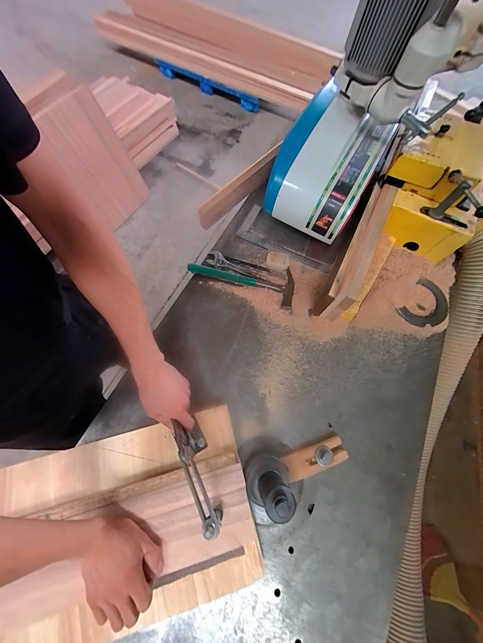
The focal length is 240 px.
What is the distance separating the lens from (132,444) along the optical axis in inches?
18.94

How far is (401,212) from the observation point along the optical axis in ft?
2.048

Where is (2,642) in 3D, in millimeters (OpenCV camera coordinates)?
(-375, 504, 370)

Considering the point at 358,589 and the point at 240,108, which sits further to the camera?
the point at 240,108

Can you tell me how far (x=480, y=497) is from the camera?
1.276 m

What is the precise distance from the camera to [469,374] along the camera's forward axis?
1537 mm

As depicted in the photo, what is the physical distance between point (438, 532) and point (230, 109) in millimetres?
3360

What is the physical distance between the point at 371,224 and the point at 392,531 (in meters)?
0.685

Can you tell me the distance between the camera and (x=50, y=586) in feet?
1.225

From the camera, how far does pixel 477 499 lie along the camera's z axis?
127.8 centimetres

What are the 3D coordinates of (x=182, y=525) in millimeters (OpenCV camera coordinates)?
(-103, 355, 410)

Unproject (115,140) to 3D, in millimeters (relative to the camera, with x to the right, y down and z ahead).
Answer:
(-844, -1216, 1583)

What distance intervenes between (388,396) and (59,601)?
28.33 inches

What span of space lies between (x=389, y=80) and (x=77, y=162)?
6.258 feet

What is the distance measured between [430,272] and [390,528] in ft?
2.141

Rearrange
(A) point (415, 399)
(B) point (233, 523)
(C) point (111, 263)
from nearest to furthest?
(C) point (111, 263), (B) point (233, 523), (A) point (415, 399)

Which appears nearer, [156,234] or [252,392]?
[252,392]

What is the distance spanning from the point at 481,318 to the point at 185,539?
957 millimetres

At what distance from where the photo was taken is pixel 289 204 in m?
0.647

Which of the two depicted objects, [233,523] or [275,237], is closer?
[233,523]

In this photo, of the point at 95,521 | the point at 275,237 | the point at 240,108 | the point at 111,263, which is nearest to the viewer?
the point at 111,263

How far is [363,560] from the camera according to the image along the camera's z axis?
1.499ft

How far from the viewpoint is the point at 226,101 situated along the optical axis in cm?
218.8
